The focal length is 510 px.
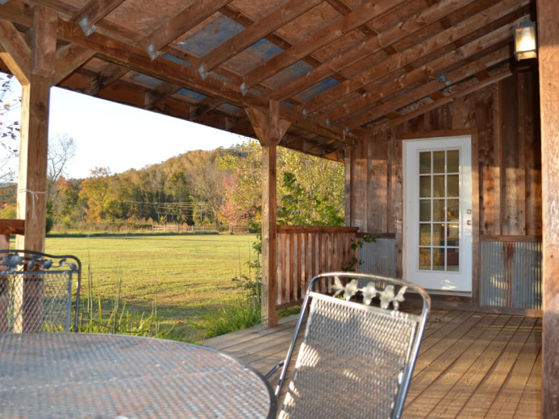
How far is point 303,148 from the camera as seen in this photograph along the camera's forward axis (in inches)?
282

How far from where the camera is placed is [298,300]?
17.8 ft

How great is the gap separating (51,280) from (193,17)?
1.86 metres

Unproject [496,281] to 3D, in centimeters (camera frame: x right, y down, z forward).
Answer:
(257, 85, 599)

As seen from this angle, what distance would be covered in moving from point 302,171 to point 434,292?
20.7 feet

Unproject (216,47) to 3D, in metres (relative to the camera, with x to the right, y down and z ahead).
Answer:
(-0.48, -1.23, 3.84)

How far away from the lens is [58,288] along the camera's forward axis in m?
2.15

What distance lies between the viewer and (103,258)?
16.4 metres

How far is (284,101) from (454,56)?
1812 millimetres

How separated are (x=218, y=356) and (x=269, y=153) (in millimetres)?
3643

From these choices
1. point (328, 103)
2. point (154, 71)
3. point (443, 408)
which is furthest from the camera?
point (328, 103)

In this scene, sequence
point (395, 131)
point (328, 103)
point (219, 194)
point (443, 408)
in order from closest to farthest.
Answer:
point (443, 408) → point (328, 103) → point (395, 131) → point (219, 194)

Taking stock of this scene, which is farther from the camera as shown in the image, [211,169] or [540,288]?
[211,169]

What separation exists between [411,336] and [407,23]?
3634 mm

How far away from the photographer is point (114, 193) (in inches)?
695

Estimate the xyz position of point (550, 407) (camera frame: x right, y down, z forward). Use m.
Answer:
(1.14, 0.83, 2.13)

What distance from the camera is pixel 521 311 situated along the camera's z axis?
5883mm

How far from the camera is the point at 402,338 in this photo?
1.30 m

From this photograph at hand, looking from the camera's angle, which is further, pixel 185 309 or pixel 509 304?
pixel 185 309

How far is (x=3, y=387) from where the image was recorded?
1.10m

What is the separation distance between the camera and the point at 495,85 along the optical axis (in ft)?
20.1

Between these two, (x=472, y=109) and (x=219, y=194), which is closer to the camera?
(x=472, y=109)

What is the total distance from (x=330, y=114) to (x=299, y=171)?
6.28 meters
